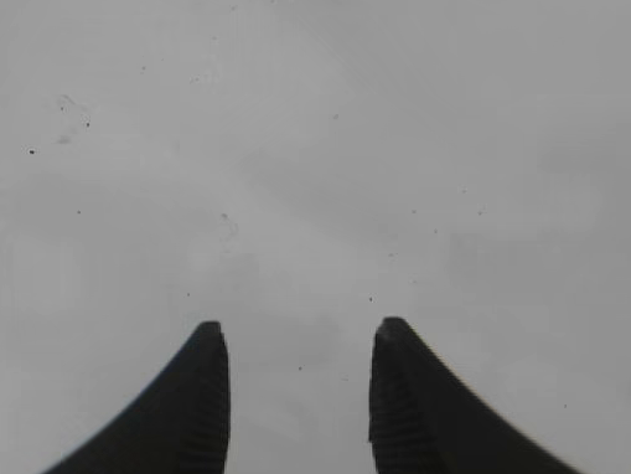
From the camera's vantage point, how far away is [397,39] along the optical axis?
0.850 ft

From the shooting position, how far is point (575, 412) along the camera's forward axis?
0.30m

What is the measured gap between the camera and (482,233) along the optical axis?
28.1 centimetres

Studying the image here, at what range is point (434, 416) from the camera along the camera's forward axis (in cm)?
8.4

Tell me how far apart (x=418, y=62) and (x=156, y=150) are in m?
0.12

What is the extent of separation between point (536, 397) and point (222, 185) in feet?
0.60

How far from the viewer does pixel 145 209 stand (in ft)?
0.95

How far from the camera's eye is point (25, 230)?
298 millimetres

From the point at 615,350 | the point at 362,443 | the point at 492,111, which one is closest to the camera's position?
the point at 492,111

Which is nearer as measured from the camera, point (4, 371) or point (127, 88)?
point (127, 88)

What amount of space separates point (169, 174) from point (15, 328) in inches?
4.70

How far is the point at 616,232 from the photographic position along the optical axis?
0.28 metres

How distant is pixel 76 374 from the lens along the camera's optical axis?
0.32 meters

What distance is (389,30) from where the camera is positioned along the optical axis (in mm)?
258

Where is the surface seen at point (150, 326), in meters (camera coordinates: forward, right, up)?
(0.309, -0.084, -0.045)

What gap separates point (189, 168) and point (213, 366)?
7.71 inches

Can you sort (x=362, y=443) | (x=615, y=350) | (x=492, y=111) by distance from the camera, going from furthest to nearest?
(x=362, y=443) → (x=615, y=350) → (x=492, y=111)

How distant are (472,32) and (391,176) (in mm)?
70

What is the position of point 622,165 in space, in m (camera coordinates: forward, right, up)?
(0.268, 0.133, 0.031)

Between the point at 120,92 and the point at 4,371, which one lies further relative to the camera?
the point at 4,371

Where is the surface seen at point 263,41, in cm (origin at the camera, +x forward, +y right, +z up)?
(26.3, -2.3, 8.6)

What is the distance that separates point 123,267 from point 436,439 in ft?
0.81

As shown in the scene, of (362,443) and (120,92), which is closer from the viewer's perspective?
(120,92)
